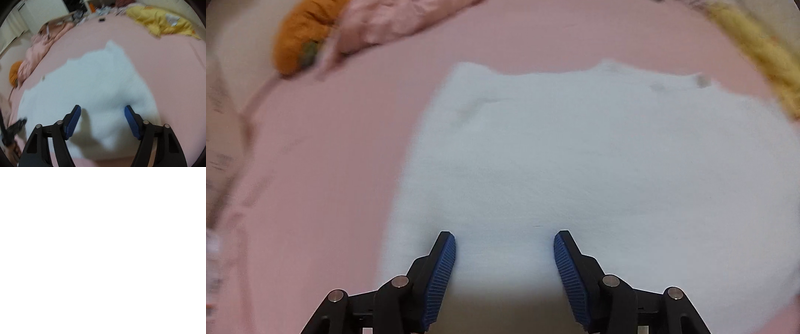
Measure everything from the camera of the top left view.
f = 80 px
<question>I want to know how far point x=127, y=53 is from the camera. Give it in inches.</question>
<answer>It's 8.3 in away.</answer>
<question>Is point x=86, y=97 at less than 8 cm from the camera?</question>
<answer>no</answer>
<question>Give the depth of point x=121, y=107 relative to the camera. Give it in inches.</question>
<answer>It's about 5.2 in away.</answer>
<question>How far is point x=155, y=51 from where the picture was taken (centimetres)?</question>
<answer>Estimated at 18.6 cm.</answer>
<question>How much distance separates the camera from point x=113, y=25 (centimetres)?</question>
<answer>It's roughly 40.5 cm from the lens.</answer>
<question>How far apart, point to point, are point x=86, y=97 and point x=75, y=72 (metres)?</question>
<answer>They're about 0.096 m apart.</answer>
